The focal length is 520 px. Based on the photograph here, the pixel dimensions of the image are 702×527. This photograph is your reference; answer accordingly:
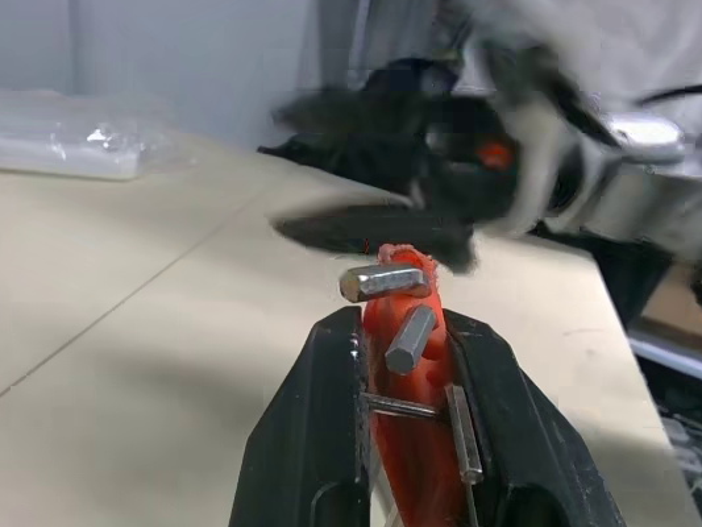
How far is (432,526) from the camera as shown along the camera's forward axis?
7.0 cm

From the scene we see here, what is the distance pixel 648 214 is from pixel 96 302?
0.33 meters

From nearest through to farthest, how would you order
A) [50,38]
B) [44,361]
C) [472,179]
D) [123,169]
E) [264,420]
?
1. [264,420]
2. [472,179]
3. [44,361]
4. [123,169]
5. [50,38]

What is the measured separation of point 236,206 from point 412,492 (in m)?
0.49

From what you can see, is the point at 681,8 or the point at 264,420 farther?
the point at 681,8

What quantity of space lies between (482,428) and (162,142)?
0.56 m

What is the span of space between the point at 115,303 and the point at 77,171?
21.8cm

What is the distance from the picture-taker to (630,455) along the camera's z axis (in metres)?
0.34

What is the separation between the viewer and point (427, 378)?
0.08 meters

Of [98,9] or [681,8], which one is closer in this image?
[681,8]

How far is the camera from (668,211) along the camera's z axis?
0.24 metres

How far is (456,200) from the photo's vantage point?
21.9 centimetres

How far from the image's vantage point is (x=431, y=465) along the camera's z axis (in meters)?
0.07

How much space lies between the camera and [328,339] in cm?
7.7

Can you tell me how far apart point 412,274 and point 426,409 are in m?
0.03

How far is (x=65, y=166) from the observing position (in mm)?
497

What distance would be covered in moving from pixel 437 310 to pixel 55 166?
510mm

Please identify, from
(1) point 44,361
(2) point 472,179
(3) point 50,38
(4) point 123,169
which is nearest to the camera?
(2) point 472,179

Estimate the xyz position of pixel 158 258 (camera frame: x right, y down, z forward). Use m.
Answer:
(-0.152, -0.003, 0.413)

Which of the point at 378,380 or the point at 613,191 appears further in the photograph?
the point at 613,191

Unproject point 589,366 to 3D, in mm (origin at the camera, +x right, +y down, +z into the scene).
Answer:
(195, 85, 423)

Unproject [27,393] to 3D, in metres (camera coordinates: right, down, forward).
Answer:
(-0.169, 0.068, 0.267)

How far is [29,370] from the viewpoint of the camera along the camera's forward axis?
0.28 metres
